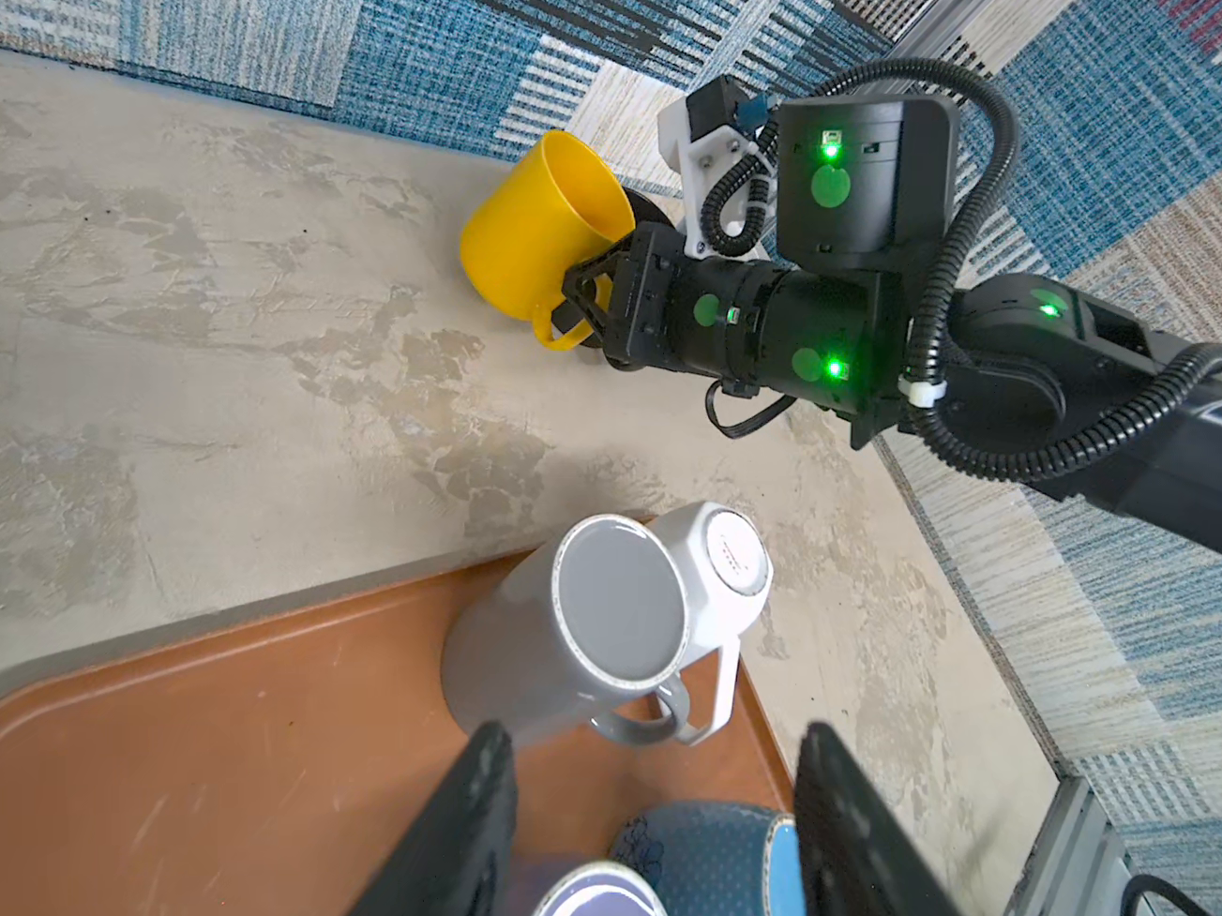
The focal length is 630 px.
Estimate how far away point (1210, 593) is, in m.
0.582
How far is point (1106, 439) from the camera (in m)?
0.219
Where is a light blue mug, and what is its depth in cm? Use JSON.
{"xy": [713, 853], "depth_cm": 28.7}
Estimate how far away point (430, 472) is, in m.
0.387
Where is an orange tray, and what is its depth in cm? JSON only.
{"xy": [169, 806], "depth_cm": 24.6}
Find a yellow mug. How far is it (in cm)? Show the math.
Position in the image: (550, 220)
Opposite edges: (499, 309), (616, 178)
Size in the image = √((616 − 499)² + (309 − 178)²) = 176 px
Actual size ≈ 11.7 cm
Distance = focal length × actual size ÷ size in the image = 630 × 11.7 ÷ 176 = 41.9 cm
